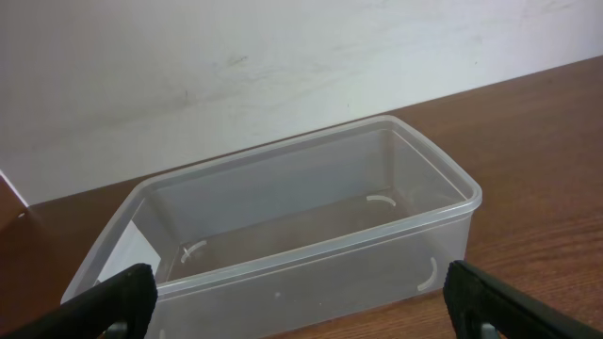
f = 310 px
Query: Roughly how far is pixel column 182, row 100 from pixel column 239, row 197 in the actual scene? In millimetres, please. Format: JSON
Result: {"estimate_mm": 294}
Query: Could you estimate how far pixel column 377, row 282 is from the camera? In millimetres, please. Format: JSON
Result: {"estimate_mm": 246}
Query: Compute the depth of pixel column 239, row 197 in camera coordinates. In millimetres, please. Format: JSON
Result: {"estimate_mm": 383}
Query: Pixel column 182, row 100 vs pixel column 171, row 304, which is nearer the lens? Format: JSON
Result: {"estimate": "pixel column 171, row 304"}
Query: Work out how far pixel column 499, row 279 is from the camera's viewpoint. In millimetres, please. Format: JSON
Result: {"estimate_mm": 262}
Query: the camera and pixel column 200, row 322 less than 400 millimeters apart? Format: JSON
Result: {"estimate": true}
Query: Is the gap between the camera and pixel column 43, row 224 smaller than 300 millimeters? Format: JSON
Result: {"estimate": false}
